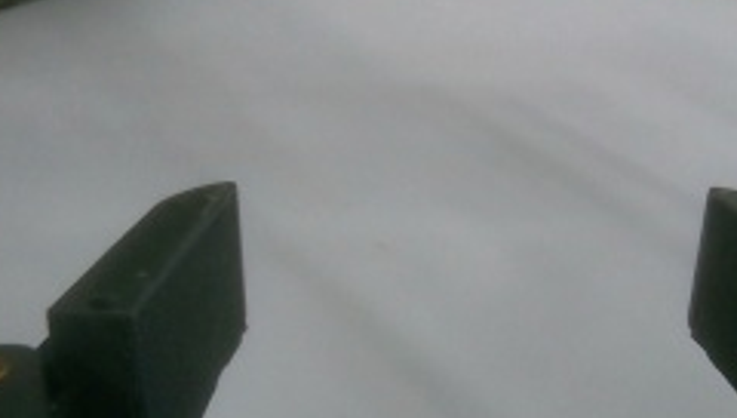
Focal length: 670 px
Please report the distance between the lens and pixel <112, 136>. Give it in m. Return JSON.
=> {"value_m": 0.288}
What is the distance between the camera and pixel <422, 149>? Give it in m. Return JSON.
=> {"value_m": 0.284}
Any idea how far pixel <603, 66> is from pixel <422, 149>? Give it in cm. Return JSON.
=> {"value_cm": 11.7}
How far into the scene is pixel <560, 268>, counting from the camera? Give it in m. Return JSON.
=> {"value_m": 0.238}
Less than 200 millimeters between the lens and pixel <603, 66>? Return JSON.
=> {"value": false}
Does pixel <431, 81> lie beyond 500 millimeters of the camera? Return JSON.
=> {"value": false}
